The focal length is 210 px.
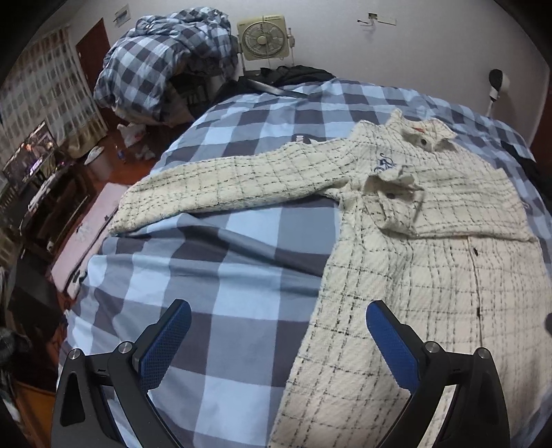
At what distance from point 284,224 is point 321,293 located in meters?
0.12

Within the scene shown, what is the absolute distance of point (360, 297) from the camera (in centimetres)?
20.6

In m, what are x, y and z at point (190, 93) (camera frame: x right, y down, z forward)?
(-0.678, -1.097, 1.228)

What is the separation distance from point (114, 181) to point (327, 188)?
189.2cm

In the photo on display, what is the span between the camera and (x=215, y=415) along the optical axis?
0.17 m

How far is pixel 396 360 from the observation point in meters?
0.07

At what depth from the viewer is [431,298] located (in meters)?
0.21

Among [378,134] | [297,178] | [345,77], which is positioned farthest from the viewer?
[345,77]

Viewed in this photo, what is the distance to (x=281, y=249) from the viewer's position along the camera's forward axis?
275 millimetres

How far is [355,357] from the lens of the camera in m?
0.18

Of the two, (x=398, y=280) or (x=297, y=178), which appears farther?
(x=297, y=178)

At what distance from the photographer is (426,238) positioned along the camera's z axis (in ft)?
0.88

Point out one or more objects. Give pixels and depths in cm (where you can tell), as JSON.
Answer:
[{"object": "cream plaid jacket", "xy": [431, 276], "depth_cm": 22.4}, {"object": "screen", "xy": [31, 155]}, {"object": "cuff", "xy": [393, 193], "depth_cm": 29.1}, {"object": "blue checked bed cover", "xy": [224, 276], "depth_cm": 26.3}, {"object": "box fan", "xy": [264, 36]}]

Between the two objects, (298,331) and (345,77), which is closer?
(298,331)

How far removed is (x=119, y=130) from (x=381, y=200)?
2648 millimetres

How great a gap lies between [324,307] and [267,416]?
0.455 feet

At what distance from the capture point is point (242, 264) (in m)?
0.27

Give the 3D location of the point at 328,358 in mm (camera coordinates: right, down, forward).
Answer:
(48, 121, 185)
